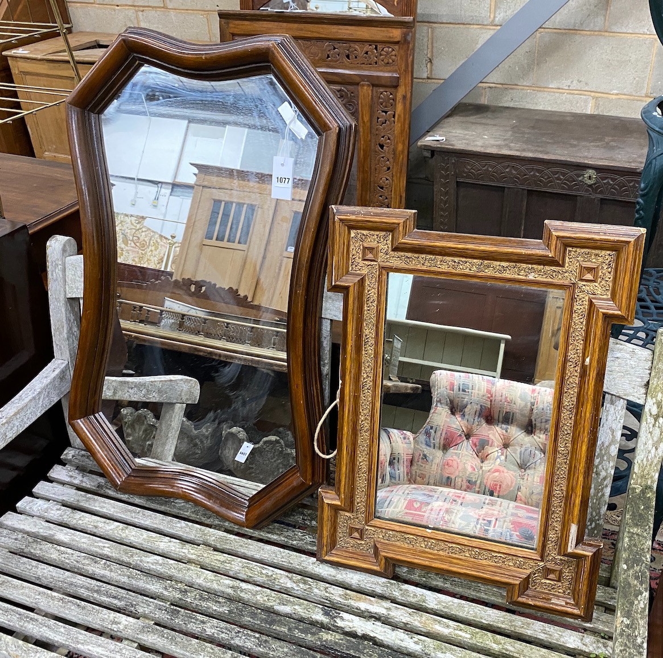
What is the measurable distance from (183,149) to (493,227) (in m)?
1.59

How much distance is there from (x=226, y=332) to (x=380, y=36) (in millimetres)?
1639

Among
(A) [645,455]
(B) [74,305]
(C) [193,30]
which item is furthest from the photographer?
(C) [193,30]

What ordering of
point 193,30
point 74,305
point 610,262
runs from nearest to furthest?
point 610,262 → point 74,305 → point 193,30

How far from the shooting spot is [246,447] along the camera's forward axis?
1.27 meters

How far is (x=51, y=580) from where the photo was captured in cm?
116

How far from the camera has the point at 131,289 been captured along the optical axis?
1325 mm

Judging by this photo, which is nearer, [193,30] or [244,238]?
[244,238]

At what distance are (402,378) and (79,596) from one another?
66cm

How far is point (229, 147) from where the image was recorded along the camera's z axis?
1192mm

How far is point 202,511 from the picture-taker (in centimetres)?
129

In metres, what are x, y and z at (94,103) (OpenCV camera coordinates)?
(-0.43, -0.41, 1.21)

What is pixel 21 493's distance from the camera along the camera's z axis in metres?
1.49

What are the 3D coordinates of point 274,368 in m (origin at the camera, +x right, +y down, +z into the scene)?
(-0.11, 0.07, 1.24)

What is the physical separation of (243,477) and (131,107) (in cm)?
72

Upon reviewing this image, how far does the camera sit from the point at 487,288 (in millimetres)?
960

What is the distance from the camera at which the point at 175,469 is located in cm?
128

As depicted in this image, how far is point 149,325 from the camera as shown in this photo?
52.3 inches

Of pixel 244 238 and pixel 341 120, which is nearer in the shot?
pixel 341 120

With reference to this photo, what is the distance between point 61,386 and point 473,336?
87cm

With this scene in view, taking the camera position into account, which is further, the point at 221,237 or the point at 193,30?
the point at 193,30

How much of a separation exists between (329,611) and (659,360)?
65cm

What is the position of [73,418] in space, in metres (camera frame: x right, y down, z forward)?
(-0.51, 0.18, 1.34)
